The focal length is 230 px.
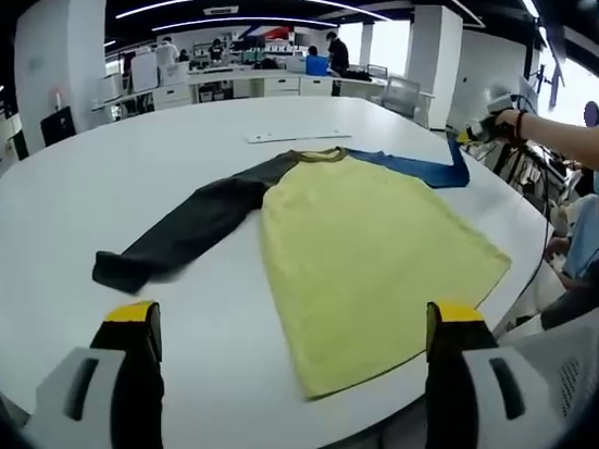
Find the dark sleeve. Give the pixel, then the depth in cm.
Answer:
[189,231], 29.4 cm

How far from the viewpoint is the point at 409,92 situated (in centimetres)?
231.8

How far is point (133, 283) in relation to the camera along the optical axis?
223 mm

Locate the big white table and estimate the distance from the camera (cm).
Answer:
(96, 183), 37.8 cm

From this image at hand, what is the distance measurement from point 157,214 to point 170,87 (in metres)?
2.116

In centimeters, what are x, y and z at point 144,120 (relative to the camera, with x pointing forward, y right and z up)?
(73.7, -66.3, 43.5)

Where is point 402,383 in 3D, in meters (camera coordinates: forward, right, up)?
(0.168, 0.102, -0.157)

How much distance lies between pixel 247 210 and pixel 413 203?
0.287 metres

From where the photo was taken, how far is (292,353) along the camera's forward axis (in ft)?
0.636

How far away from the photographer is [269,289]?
0.811ft

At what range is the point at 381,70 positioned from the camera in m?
3.675

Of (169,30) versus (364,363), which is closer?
(364,363)

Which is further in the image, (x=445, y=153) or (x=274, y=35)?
(x=274, y=35)

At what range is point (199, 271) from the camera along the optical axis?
0.841ft

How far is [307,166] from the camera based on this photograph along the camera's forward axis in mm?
441

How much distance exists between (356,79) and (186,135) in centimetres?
255.1

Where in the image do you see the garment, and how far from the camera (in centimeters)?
(366,240), 30.6 centimeters

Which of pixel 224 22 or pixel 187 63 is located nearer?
pixel 187 63

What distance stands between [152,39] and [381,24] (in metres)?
6.309

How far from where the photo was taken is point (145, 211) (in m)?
0.324
